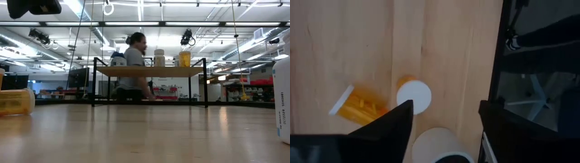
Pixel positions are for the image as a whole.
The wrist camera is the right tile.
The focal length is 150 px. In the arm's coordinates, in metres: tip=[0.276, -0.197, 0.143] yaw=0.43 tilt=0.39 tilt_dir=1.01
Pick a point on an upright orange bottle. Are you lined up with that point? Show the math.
Upright orange bottle: pixel (413, 95)
Spot straight below the gripper: (422, 89)
Offset right in the image ≈ -0.012 m
Offset up in the image ≈ -0.008 m
Image right, in the arm's axes = (cos(yaw), sin(yaw)) = (cos(0.43), sin(0.43)) = (0.909, 0.417)
Image up, in the arm's axes = (-sin(yaw), cos(yaw)) = (-0.417, 0.909)
Move = offset right * image right + offset up * image up = -0.012 * (0.909, 0.417) + (-0.008) * (-0.417, 0.909) = (-0.008, -0.012) m
Goal = tip + move = (0.276, -0.197) + (-0.008, -0.012) = (0.268, -0.209) m
Length of the move = sqrt((-0.008)^2 + (-0.012)^2) = 0.014 m
Lined up (within 0.02 m)? 0.014 < 0.02, so yes
